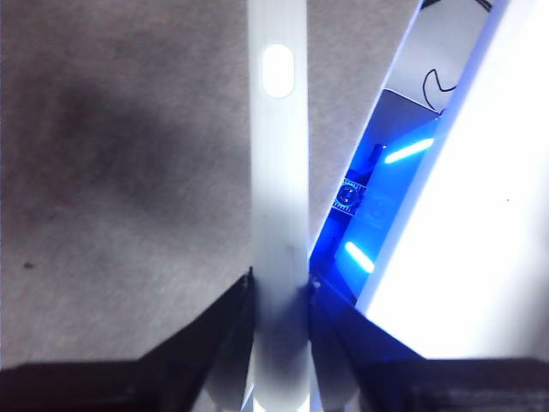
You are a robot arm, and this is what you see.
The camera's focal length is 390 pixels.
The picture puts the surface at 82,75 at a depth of 22.9 centimetres.
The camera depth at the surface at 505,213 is 25.4 centimetres.
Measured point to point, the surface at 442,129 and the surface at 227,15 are 15.3 centimetres apart.
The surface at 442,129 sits 25.6 centimetres from the camera.
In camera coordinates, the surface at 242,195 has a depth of 24.2 centimetres.
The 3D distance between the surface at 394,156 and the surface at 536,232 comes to 56.2 centimetres.
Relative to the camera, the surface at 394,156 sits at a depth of 80.3 centimetres.
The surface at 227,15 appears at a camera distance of 23.5 centimetres.
